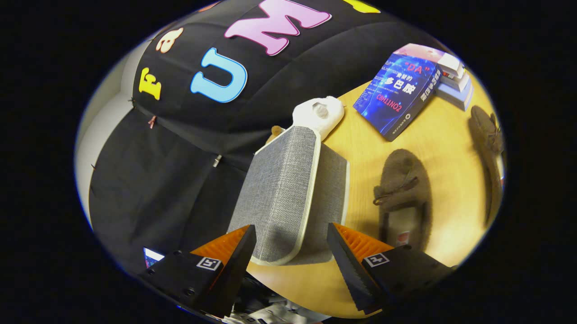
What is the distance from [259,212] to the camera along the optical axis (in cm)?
22.4

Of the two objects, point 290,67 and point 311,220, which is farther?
point 290,67

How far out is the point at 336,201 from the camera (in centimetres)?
27.8

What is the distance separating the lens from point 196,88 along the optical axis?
574 millimetres

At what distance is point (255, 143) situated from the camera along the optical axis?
1009 mm

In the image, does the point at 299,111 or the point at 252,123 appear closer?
the point at 299,111

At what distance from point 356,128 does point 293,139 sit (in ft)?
0.832

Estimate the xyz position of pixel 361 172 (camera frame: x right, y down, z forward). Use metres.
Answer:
(0.161, 0.012, 0.319)

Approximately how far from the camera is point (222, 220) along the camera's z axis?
911mm

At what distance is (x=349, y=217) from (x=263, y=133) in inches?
31.76

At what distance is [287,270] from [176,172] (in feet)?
3.276

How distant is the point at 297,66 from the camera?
0.467 m

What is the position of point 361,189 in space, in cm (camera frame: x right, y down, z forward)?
(15.1, 5.4, 29.9)

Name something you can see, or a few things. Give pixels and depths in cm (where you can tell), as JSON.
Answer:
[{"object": "brown shoe", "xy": [403, 193]}, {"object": "grey fabric storage box", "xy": [288, 189], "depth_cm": 21.5}, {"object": "blue book", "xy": [399, 96], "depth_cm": 22.5}, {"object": "wooden table", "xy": [360, 148], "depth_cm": 35.4}]

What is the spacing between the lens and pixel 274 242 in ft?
0.591

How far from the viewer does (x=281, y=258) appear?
174 mm

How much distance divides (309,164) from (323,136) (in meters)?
0.230

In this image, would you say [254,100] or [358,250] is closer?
[358,250]
